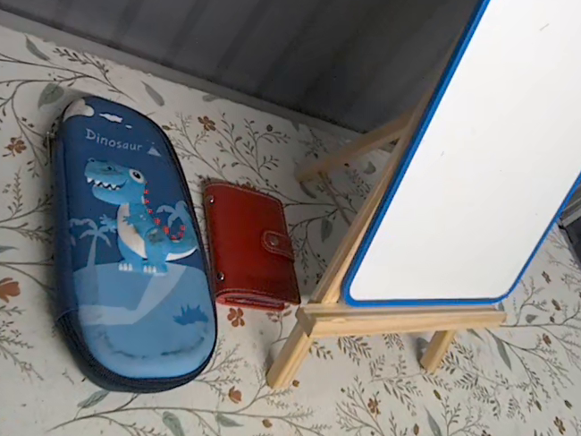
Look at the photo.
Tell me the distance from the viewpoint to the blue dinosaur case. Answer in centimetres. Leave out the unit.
40.6

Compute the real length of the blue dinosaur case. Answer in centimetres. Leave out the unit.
21.5

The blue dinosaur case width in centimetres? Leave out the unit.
10.5

